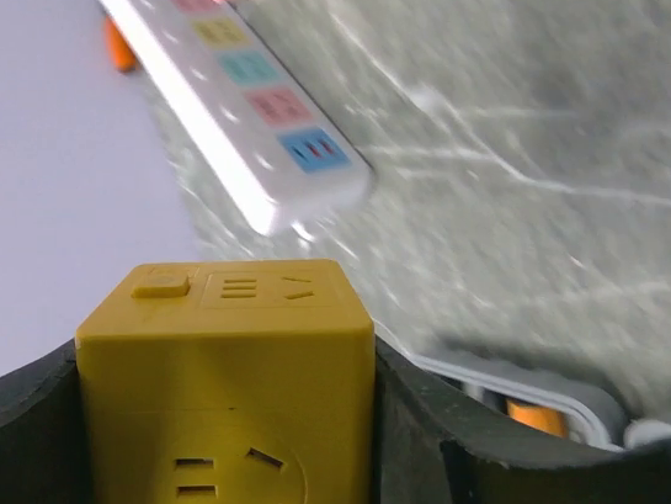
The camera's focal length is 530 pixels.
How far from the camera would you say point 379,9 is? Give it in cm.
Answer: 28.3
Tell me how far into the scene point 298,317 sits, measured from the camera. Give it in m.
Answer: 0.106
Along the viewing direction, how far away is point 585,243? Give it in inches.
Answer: 9.3
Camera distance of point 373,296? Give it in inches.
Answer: 14.9
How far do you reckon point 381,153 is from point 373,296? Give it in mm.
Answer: 106
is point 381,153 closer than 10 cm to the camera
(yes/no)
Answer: No.
